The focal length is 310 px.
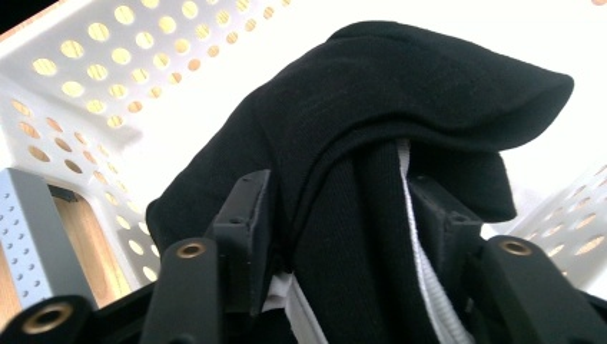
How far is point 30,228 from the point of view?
0.10m

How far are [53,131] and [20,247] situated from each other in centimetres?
7.6

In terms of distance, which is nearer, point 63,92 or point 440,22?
point 63,92

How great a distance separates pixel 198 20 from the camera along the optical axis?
187 millimetres

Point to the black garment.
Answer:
(400, 86)

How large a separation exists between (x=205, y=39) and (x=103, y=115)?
0.254ft

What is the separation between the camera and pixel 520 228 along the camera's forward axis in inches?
5.95

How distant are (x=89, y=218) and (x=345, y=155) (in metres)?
0.19

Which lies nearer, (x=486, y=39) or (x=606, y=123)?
(x=606, y=123)

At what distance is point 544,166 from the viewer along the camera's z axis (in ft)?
0.53

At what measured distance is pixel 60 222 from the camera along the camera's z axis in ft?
0.37

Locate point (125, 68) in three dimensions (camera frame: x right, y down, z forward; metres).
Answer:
(-0.101, -0.059, 0.177)

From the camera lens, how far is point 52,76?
0.507ft

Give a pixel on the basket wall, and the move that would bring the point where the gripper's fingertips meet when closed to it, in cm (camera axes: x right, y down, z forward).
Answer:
(108,70), offset (-11.7, -6.2, 5.9)

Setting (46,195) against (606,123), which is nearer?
(46,195)

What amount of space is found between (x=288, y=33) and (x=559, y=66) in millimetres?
168

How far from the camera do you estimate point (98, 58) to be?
16.3 centimetres

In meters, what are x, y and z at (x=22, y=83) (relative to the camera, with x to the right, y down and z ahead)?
(-0.134, -0.042, 0.147)

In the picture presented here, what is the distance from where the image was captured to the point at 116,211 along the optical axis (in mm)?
149
